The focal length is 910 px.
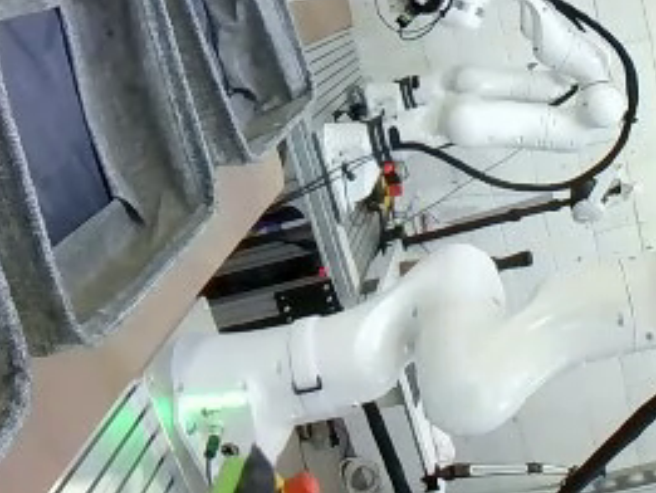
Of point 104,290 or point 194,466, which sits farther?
point 194,466

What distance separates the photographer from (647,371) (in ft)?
12.053

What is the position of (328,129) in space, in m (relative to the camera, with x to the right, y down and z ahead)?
(-0.003, -0.270, 2.106)

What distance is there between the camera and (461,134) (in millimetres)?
2145

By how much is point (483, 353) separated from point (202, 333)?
361 millimetres

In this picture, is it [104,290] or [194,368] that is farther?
[194,368]

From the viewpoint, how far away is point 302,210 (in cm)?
212.4

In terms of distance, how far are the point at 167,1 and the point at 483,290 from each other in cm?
45.7

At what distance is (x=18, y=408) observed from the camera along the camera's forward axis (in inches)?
15.46

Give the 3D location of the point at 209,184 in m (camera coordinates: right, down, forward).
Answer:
(-0.095, -0.048, 0.722)

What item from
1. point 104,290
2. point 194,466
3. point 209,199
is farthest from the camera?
point 194,466

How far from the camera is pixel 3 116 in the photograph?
1.407 ft

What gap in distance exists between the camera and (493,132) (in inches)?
84.14

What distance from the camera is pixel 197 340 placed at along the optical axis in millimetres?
1085

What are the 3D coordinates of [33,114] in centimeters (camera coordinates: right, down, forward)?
(-20.5, -8.9, 60.6)

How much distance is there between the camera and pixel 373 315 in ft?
3.349

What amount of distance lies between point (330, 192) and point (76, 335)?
5.422 ft

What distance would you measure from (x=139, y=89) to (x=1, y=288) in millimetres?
339

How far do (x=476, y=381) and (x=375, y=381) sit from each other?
126 millimetres

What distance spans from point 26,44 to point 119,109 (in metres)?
0.113

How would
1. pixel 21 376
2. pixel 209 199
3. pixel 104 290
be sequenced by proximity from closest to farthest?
pixel 21 376
pixel 104 290
pixel 209 199

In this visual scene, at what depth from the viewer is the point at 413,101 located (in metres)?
2.493
